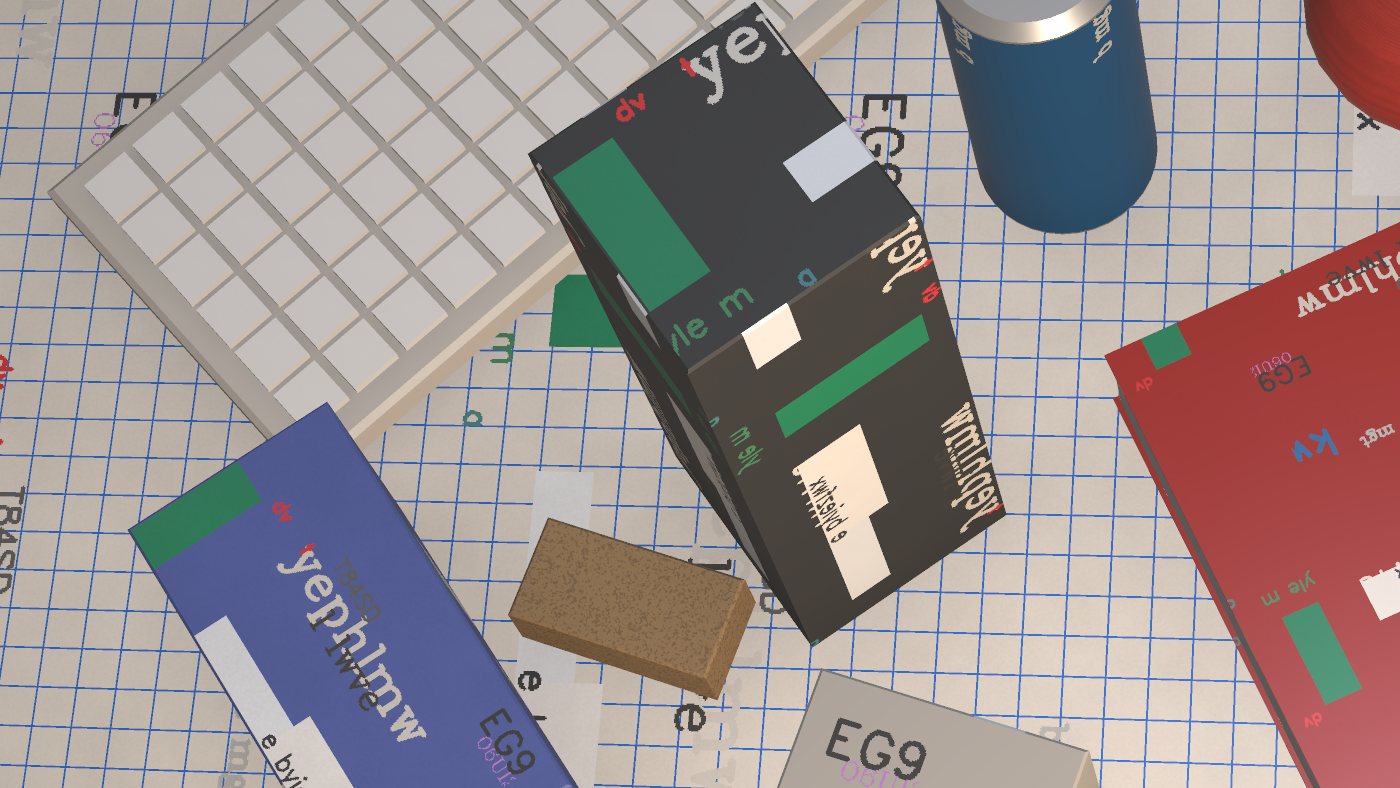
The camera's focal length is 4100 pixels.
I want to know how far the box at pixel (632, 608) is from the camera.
1.154 m

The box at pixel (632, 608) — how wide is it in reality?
0.034 m

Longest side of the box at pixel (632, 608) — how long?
0.064 m

